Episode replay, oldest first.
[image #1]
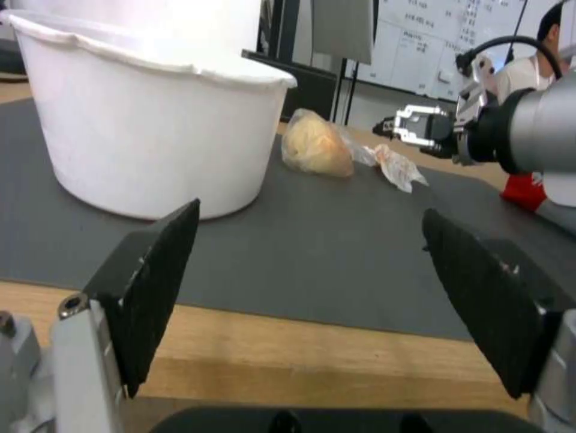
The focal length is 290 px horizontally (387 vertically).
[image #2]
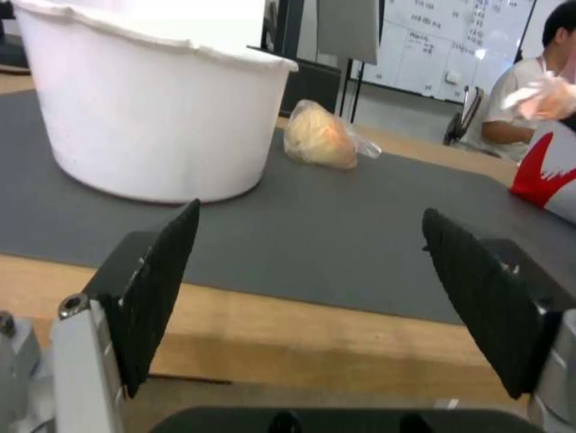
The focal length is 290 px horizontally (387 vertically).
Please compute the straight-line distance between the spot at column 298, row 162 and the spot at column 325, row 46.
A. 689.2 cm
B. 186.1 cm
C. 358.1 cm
B. 186.1 cm
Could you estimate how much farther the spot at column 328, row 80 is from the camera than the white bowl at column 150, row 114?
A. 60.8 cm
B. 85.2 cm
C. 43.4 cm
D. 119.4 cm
C. 43.4 cm
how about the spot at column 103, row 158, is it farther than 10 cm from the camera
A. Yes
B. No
A. Yes
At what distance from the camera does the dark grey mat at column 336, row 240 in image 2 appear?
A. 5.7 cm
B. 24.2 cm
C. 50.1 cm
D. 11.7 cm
B. 24.2 cm
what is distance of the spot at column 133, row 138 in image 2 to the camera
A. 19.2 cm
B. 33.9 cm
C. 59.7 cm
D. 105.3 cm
A. 19.2 cm
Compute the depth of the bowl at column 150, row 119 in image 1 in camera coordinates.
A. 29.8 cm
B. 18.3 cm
B. 18.3 cm
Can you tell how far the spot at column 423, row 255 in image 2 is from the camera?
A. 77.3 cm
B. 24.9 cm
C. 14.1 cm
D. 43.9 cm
B. 24.9 cm
